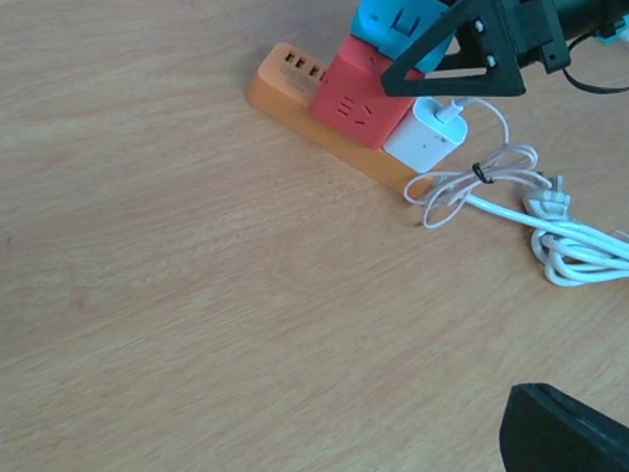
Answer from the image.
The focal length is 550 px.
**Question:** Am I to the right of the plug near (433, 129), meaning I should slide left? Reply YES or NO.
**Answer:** NO

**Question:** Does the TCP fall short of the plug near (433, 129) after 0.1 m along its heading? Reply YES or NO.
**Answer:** YES

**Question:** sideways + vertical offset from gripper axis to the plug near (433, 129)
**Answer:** right 0.122 m and down 0.038 m

